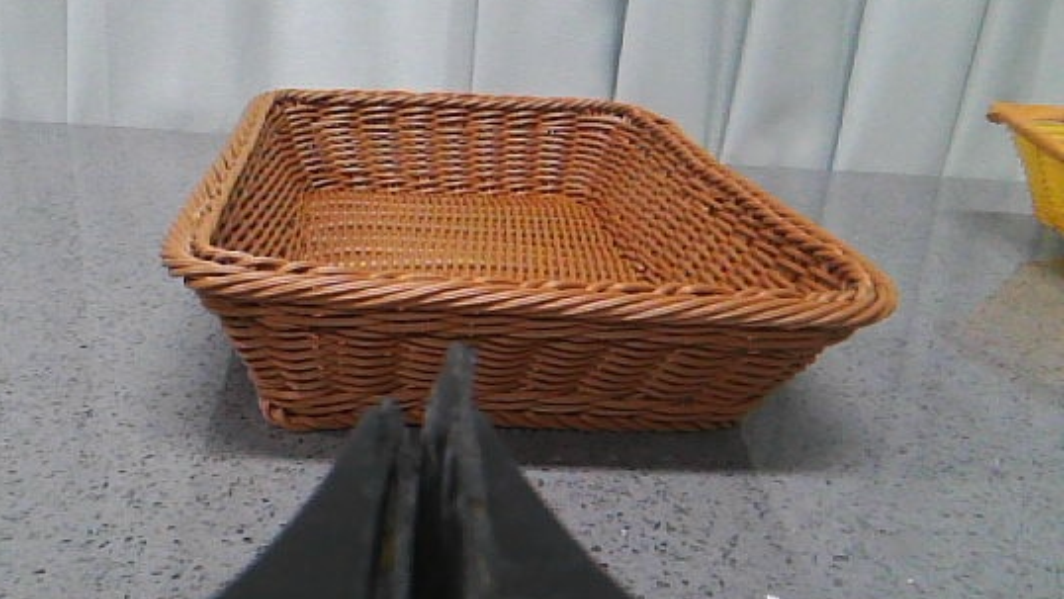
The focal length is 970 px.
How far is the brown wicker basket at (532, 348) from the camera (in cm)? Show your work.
Real size ≈ 24.0 cm
Edge pixels: (163, 260), (867, 260)
Size in the image = 867 − 163 = 704 px
Distance from the camera = focal length × real size ÷ size in the image = 970 × 24.0 ÷ 704 = 33.1 cm
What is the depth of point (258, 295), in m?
0.284
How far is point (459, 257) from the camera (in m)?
0.495
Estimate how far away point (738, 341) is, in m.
0.306
